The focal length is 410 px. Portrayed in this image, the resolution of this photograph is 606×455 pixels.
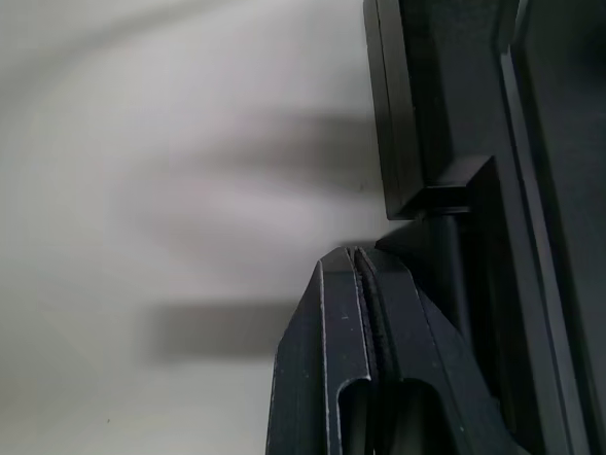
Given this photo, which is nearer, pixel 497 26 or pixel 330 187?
pixel 497 26

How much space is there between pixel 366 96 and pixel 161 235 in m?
0.07

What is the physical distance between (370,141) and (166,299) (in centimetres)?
6.9

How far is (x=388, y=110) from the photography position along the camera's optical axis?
0.10m

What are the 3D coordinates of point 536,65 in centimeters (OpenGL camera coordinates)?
(4.7, 3.3, -8.2)

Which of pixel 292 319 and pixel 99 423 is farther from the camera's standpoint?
pixel 99 423

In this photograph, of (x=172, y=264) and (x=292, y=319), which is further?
(x=172, y=264)

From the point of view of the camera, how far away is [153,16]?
120mm

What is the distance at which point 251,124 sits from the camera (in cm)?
11.3

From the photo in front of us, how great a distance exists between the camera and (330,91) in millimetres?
118

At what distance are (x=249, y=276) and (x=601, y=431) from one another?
0.07 metres

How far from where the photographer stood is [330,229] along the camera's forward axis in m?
0.11

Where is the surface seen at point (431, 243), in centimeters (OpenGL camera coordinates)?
(2.5, -0.3, -8.0)

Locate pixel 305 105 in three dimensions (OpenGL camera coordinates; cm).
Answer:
(0.1, 3.5, -11.6)

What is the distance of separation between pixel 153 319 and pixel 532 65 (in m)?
0.10

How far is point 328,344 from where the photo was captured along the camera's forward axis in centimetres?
6.2

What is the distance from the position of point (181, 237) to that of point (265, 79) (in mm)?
52

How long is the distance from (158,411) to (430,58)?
0.317 ft

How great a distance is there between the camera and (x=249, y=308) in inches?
3.92

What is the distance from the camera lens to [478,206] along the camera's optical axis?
0.08m

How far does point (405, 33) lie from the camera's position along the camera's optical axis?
84 millimetres
